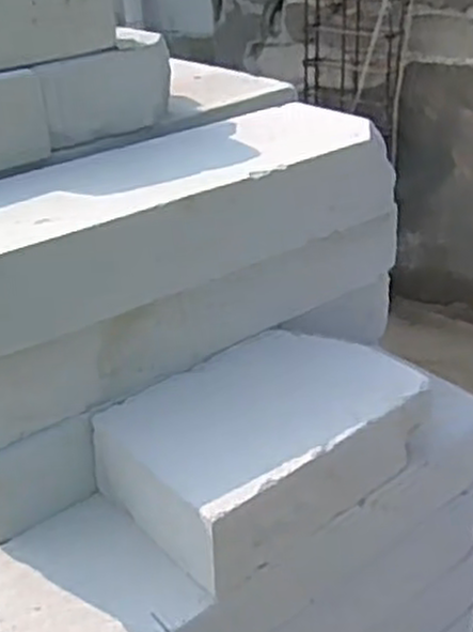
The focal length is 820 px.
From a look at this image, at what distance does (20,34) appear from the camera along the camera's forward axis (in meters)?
0.882

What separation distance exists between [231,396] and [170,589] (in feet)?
0.797

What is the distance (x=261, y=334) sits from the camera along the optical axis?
0.965m

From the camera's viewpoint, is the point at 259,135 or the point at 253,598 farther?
the point at 259,135

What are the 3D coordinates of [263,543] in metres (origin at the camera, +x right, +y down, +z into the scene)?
(0.024, 0.212, 0.763)

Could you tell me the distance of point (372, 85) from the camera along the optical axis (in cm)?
285.2

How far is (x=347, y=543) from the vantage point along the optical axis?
870 millimetres

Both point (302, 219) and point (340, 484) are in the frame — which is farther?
point (302, 219)

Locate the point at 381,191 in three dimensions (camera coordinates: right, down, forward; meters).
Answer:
(0.177, -0.152, 1.009)

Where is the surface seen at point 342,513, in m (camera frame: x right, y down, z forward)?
(0.107, 0.202, 0.842)

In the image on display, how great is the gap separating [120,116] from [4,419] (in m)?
0.407

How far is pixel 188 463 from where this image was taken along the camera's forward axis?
0.843 m

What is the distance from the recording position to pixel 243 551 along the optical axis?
747 mm

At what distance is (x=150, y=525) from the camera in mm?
799

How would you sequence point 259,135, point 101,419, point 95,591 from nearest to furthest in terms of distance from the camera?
point 95,591, point 101,419, point 259,135

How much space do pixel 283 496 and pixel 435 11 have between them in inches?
91.38

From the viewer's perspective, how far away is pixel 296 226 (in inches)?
36.75

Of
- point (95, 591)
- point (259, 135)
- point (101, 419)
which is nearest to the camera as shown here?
point (95, 591)

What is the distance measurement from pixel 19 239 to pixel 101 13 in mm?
336

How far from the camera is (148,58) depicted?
39.38 inches

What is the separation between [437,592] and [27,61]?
31.65 inches

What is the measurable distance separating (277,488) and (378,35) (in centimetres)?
233.3

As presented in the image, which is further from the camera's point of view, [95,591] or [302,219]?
[302,219]
